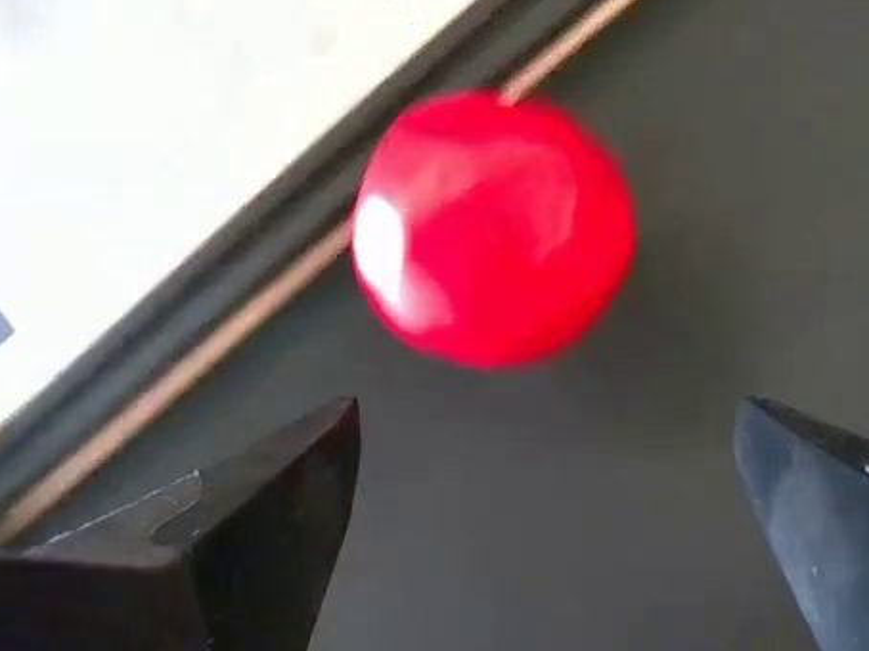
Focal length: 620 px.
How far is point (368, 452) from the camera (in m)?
0.19
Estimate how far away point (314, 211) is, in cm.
17.6
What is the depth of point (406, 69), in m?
0.17
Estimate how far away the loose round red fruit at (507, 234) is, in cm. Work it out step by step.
Physical size ≈ 6.2 cm
Edge pixels: (359, 197), (630, 265)
Size in pixels = √((630 - 359)² + (265 - 197)²) = 279 px
Distance from the camera = focal length · physical size / size in pixels = 620 · 6.2 / 279 = 13.8 cm
